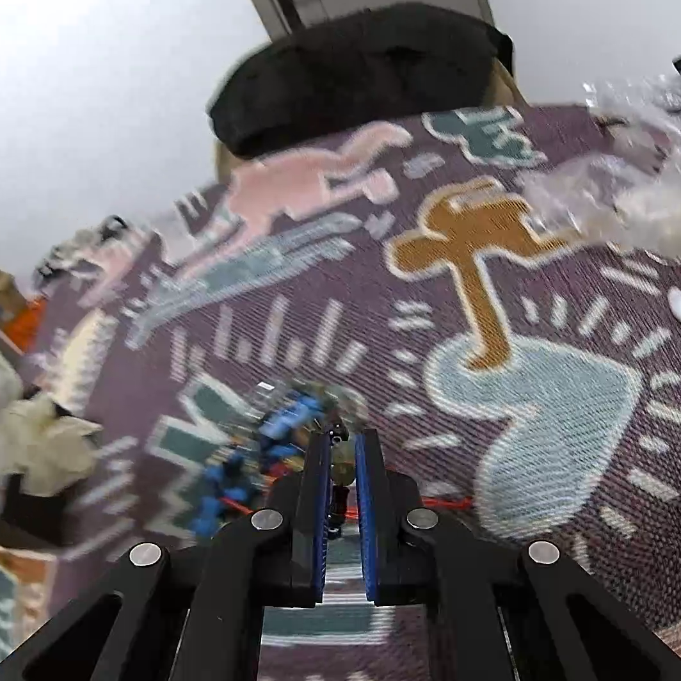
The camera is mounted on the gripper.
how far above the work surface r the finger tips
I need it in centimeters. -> 5.7 cm
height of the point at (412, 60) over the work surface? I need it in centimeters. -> 6.9 cm
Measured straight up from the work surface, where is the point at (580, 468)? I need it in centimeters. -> 0.0 cm
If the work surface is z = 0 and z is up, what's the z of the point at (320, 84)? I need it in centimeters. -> 6.6 cm
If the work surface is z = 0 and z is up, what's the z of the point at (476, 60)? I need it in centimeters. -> 5.2 cm
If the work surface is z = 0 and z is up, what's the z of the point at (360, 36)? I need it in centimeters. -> 12.0 cm
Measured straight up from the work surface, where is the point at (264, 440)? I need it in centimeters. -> 1.8 cm
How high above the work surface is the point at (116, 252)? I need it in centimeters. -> 2.0 cm
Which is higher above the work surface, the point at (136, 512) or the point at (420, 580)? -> the point at (420, 580)
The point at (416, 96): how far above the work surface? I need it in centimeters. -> 2.0 cm
